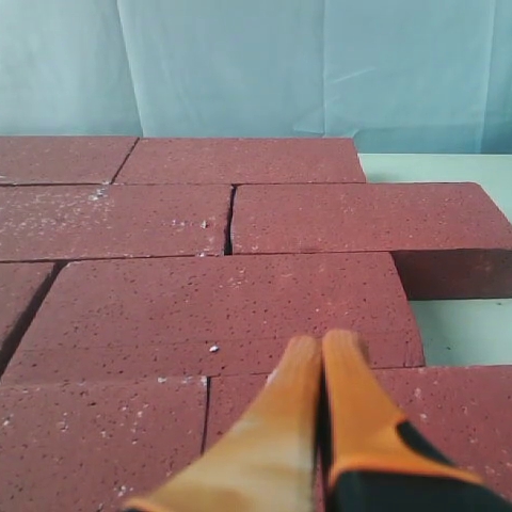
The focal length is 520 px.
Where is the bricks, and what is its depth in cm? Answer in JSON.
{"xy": [223, 305], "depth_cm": 34.4}
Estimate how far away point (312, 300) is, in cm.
35.1
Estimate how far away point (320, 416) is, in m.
0.100
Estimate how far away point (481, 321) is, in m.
0.415
